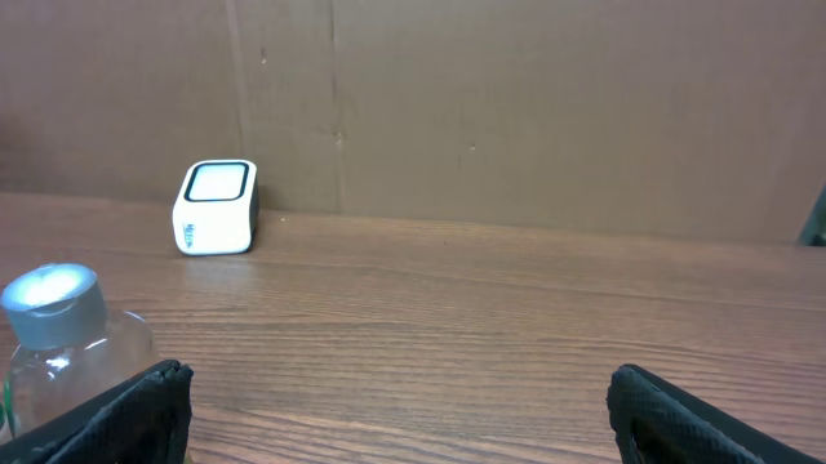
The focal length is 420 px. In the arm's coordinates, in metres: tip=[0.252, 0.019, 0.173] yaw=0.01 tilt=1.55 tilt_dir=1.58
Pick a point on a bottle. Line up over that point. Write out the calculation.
Bottle: at (87, 346)
Going straight down, the gripper lands: below the image
Gap right in the image ≈ -0.137 m
Gap up in the image ≈ 0.067 m
Image right, in the arm's axes = (cos(yaw), sin(yaw)) = (cos(0.01), sin(0.01)) = (1.000, 0.010)
Image up, in the arm's axes = (-sin(yaw), cos(yaw)) = (-0.010, 1.000)
Move = gap right · image right + gap up · image up = -0.137 · (1.000, 0.010) + 0.067 · (-0.010, 1.000) = (-0.138, 0.066) m
Goal = tip + move = (0.252, 0.019) + (-0.138, 0.066) = (0.114, 0.085) m
Distance to move = √((-0.138)² + 0.066²) = 0.153 m
Lined up before moving (within 0.02 m)? 0.153 ≥ 0.02, so no
